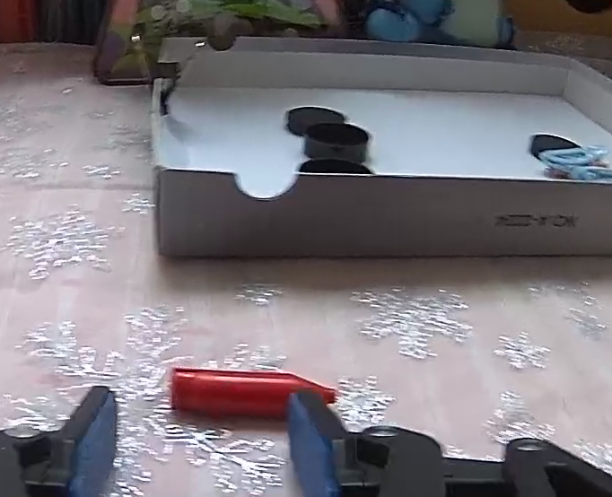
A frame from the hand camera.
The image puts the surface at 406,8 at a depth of 46.9 cm.
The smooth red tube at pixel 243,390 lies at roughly 17.5 cm from the camera.
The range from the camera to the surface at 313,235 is 24.4 cm.
